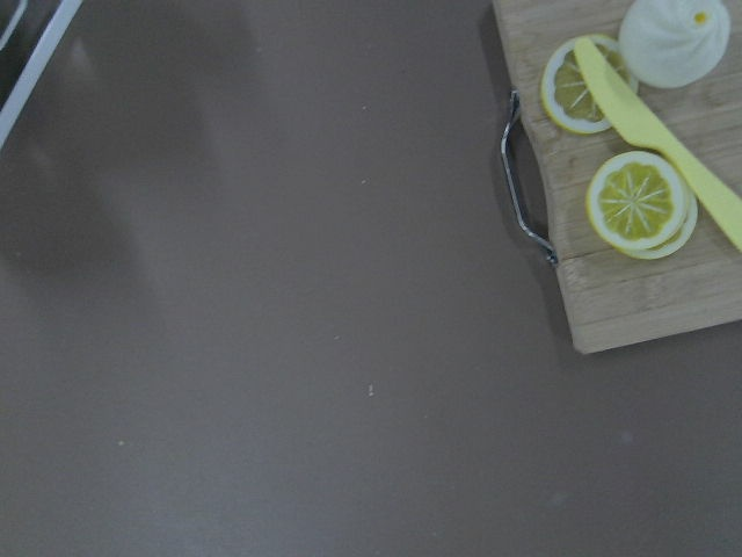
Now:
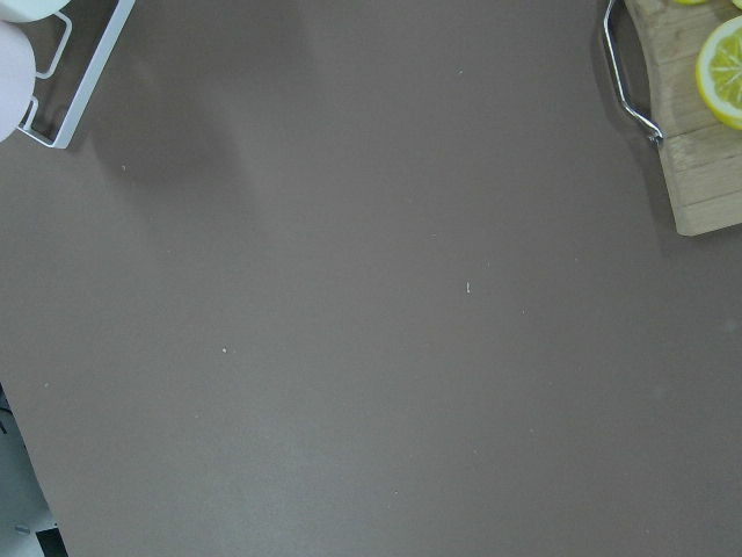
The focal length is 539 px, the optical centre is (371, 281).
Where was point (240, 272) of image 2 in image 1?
[138, 365]
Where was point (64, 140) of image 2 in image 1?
out of view
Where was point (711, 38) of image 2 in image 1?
[600, 172]
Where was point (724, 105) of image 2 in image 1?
[612, 235]
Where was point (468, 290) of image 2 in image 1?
[369, 394]
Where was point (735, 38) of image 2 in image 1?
[623, 173]
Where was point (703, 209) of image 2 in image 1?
[593, 329]
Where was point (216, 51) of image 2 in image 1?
[118, 142]
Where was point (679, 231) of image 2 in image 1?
[576, 348]
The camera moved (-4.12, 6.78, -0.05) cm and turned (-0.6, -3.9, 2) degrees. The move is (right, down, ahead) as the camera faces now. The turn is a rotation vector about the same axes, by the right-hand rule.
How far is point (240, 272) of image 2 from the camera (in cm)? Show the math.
Match in image 1: (138, 365)
Lens distortion: small
Without the rotation = (138, 365) rotated by (0.6, 3.9, -2) degrees = (184, 364)
Shift in y = 364 − 272 = 92 px
Pixels from centre = 364 − 281 = 83 px
Depth = (focal length × move down − pixels from centre × move ahead) / shift = (539 × 6.78 − 83 × (-0.05)) / 92 = (3654.42 − (-4.15)) / 92 = 3658.57 / 92 = 39.8 cm
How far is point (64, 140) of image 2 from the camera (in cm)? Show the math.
Match in image 1: out of view, so can't triangulate
Depth ≈ 39.2 cm
